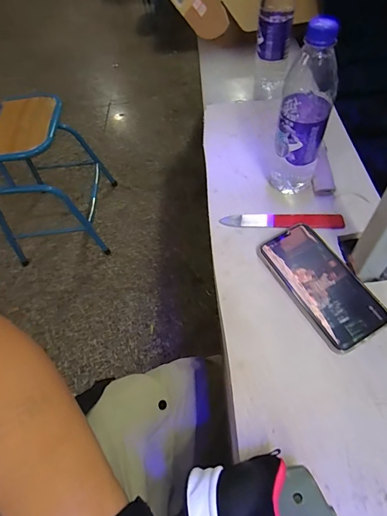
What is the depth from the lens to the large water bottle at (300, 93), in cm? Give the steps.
Opposite edges: (329, 16), (283, 193)
Physical size parallel to the image plane ≈ 23.3 cm
Size in the image = √((329 − 283)² + (193 − 16)²) = 183 px
Focal length ≈ 340 px
Depth = focal length × physical size / size in the image = 340 × 23.3 / 183 = 43.3 cm
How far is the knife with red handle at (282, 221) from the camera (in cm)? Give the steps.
Opposite edges: (219, 221), (344, 221)
Physical size parallel to the image plane ≈ 17.8 cm
Size in the image = 344 − 219 = 125 px
Depth = focal length × physical size / size in the image = 340 × 17.8 / 125 = 48.4 cm
